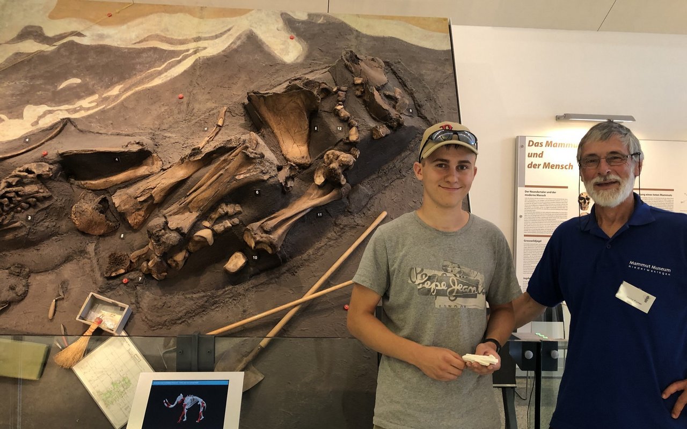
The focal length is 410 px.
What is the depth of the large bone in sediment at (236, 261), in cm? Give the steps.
Endpoints: (244, 253), (227, 272)
Actual size ≈ 18.5 cm
Apparent size = √((244 - 227)² + (272 - 253)²) = 25 px
Depth = focal length · actual size / apparent size = 410 · 18.5 / 25 = 303.4 cm
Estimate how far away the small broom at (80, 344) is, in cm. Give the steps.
Endpoints: (55, 363), (102, 320)
Actual size ≈ 25.6 cm
Apparent size = √((102 - 55)² + (363 - 320)²) = 64 px
Depth = focal length · actual size / apparent size = 410 · 25.6 / 64 = 164.0 cm
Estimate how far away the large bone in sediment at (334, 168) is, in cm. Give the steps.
Endpoints: (335, 149), (320, 186)
Actual size ≈ 30.0 cm
Apparent size = √((335 - 320)² + (186 - 149)²) = 40 px
Depth = focal length · actual size / apparent size = 410 · 30.0 / 40 = 307.5 cm
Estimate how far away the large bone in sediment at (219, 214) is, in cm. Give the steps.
Endpoints: (202, 222), (240, 205)
Actual size ≈ 31.2 cm
Apparent size = √((240 - 202)² + (222 - 205)²) = 42 px
Depth = focal length · actual size / apparent size = 410 · 31.2 / 42 = 304.6 cm
